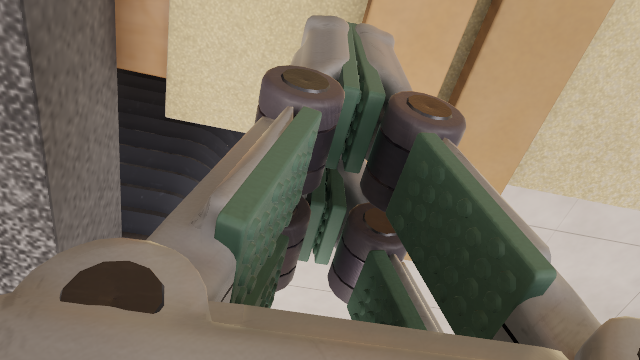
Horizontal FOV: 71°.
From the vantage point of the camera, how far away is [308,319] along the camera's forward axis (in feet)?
0.151

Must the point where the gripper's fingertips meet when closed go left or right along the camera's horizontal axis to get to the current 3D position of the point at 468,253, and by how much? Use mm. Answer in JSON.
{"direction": "right", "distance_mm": 19}

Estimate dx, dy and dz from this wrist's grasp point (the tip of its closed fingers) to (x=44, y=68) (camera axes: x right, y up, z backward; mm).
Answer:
(-153, 46, -119)

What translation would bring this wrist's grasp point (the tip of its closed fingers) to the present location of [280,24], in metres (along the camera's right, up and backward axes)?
(-0.032, 0.098, -0.202)

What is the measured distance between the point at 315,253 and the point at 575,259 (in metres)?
1.677

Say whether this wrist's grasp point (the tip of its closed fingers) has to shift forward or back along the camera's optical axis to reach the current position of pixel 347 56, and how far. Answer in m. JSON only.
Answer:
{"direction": "back", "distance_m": 0.026}

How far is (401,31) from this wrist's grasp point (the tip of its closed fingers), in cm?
16.8

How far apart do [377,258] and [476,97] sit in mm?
261

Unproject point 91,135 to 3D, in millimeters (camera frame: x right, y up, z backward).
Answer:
(-167, 33, -332)

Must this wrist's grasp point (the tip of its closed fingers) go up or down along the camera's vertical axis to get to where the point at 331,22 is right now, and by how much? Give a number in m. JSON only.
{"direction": "up", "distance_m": 0.026}

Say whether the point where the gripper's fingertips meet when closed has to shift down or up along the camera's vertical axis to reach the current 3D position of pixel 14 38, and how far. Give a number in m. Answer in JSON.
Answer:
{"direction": "up", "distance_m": 0.055}

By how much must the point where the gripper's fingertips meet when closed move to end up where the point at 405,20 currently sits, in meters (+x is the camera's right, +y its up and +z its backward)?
(0.048, 0.079, -0.140)

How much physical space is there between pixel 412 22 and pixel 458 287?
230 mm

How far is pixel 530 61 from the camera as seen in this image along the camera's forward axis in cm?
30.9

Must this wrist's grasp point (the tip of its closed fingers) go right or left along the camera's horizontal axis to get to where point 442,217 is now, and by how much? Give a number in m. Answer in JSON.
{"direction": "right", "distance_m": 0.017}

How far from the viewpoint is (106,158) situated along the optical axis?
373 millimetres

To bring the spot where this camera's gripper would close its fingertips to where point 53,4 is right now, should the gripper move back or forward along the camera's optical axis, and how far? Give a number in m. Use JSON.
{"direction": "forward", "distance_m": 0.116}

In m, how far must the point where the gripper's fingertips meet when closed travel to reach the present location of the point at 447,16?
0.176

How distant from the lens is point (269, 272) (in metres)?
0.086

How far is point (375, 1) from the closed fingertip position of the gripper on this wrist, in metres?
0.163
